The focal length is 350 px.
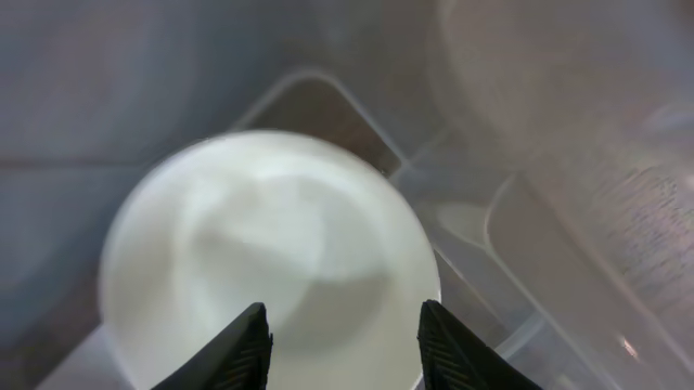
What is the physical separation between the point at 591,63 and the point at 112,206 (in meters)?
0.247

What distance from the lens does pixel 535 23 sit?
16.6 cm

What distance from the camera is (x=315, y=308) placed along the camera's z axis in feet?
0.556

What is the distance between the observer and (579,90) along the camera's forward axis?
0.169 metres

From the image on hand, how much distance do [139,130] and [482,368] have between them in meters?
0.182

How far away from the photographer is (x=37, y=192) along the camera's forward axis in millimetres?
178

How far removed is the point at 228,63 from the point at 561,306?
20.6 centimetres

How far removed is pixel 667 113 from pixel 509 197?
0.086m

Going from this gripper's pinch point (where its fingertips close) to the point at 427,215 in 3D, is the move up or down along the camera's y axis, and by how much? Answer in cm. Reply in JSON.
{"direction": "up", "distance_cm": 2.4}

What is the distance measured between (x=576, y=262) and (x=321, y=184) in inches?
5.28

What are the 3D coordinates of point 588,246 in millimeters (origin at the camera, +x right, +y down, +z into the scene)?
(120, 25, 175)

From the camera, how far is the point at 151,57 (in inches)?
6.74

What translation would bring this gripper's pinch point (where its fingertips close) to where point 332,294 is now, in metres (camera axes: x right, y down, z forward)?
(-0.007, 0.013, 0.073)

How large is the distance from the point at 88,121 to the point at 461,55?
0.613ft

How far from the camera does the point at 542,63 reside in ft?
0.550

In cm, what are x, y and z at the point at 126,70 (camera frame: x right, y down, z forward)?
(-11.0, -6.2, 17.2)

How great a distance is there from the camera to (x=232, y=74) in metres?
0.171

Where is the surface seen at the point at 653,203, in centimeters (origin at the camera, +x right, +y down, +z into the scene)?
(15.1, 0.4, 17.3)

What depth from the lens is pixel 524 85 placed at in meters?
0.169

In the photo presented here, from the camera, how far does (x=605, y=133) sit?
170 mm

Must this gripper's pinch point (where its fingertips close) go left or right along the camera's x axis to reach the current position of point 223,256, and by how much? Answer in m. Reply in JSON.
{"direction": "left", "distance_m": 0.058}

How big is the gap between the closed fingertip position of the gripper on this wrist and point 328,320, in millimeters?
79
